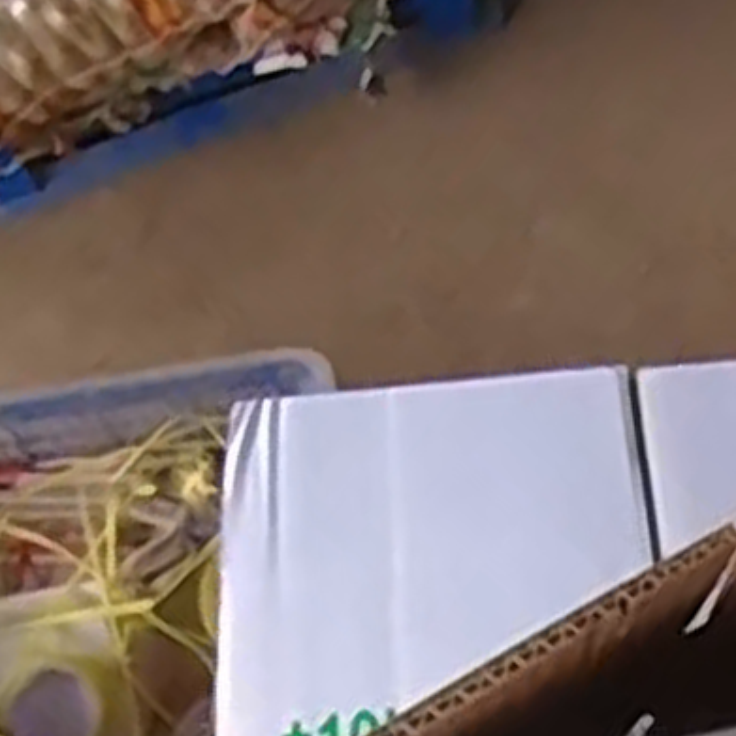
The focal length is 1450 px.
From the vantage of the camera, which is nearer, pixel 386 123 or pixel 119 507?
pixel 119 507

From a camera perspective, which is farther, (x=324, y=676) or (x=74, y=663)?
(x=74, y=663)

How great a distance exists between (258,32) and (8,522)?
1.995 ft

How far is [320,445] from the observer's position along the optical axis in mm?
834

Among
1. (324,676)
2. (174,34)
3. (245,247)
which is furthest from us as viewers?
(245,247)

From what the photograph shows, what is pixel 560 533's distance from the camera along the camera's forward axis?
31.08 inches

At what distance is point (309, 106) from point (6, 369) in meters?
0.50

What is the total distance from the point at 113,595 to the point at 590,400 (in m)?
0.68

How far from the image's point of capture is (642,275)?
66.34 inches

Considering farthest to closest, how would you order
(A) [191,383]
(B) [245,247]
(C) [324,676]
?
(B) [245,247], (A) [191,383], (C) [324,676]

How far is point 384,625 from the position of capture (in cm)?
79.2

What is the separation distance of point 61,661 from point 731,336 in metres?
0.80

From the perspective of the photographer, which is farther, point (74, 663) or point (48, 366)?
point (48, 366)

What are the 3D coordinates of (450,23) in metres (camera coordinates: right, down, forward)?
(0.111, -0.466, 1.937)

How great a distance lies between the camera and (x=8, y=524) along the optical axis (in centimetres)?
140.8

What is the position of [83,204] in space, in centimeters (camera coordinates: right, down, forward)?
(-35.4, -20.6, 185.0)

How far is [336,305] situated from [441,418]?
90.6 centimetres

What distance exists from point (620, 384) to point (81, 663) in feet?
2.31

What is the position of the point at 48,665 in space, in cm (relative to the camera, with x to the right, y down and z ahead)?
(-28.3, 26.3, 136.1)

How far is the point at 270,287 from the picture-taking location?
1731 mm

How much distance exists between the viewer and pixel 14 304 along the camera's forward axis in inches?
69.10

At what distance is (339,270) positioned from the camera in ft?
5.69

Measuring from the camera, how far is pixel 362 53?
1.77 m
